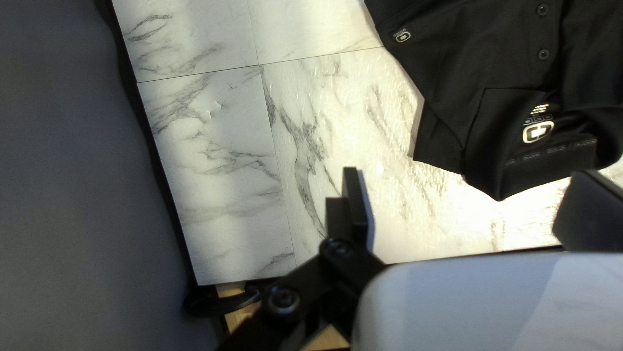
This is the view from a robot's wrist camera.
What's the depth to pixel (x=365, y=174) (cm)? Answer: That's 47.9 cm.
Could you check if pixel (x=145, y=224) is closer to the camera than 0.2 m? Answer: No
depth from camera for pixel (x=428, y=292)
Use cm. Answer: About 7.0 cm.
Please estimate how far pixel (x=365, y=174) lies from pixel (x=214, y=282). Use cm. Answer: Roughly 28.8 cm.
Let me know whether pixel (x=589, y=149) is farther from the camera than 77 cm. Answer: No
